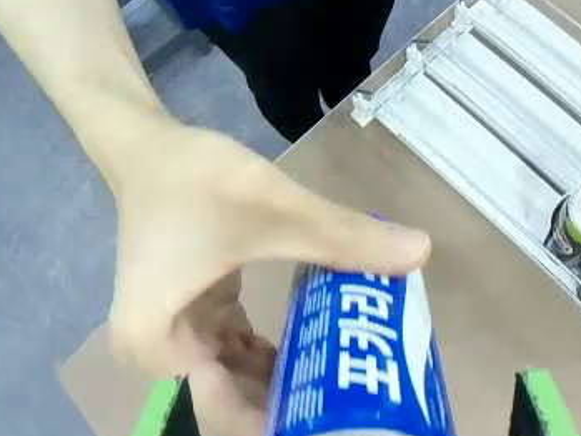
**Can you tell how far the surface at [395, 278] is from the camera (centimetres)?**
about 20.8 centimetres

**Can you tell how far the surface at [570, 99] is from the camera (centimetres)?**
about 55.5 centimetres

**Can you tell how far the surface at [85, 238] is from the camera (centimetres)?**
about 166.5 centimetres

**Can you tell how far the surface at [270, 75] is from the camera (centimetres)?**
about 87.6 centimetres

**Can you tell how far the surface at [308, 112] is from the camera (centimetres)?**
about 104.1 centimetres

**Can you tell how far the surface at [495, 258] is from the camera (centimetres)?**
about 53.9 centimetres

